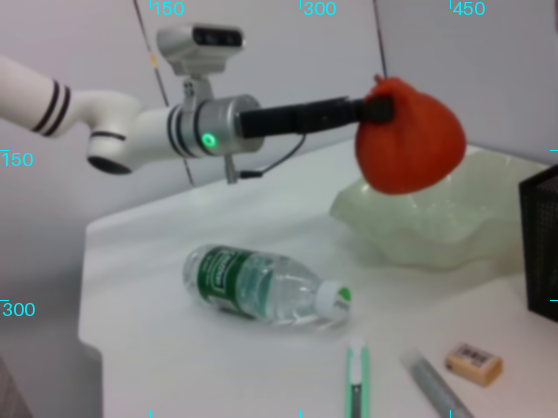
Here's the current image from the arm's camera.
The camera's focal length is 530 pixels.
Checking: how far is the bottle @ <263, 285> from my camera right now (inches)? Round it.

18 inches

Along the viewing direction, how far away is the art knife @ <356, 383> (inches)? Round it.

15 inches

